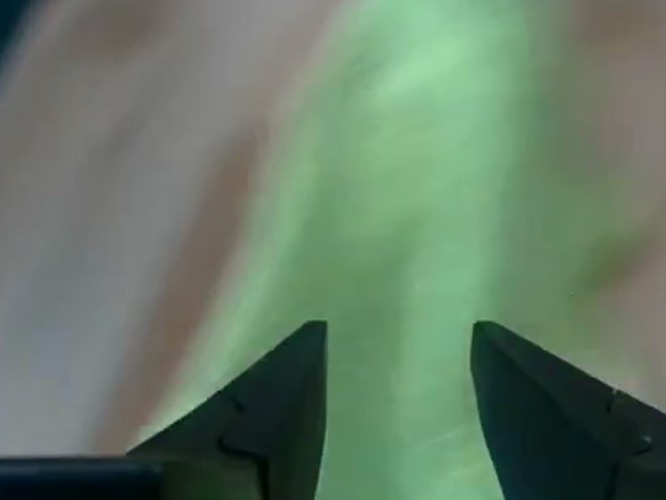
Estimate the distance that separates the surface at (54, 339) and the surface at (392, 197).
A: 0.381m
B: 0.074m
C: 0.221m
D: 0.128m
D
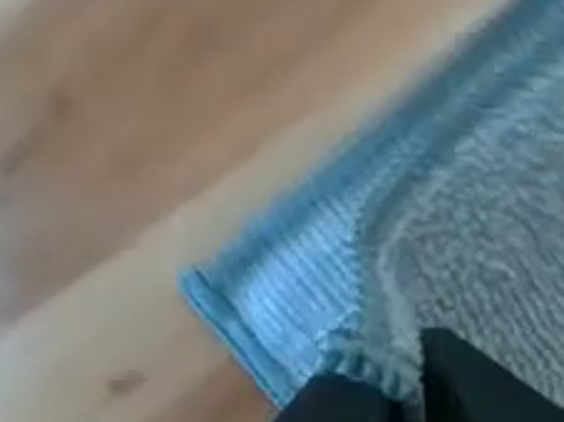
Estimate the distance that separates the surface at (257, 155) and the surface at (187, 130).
0.012m
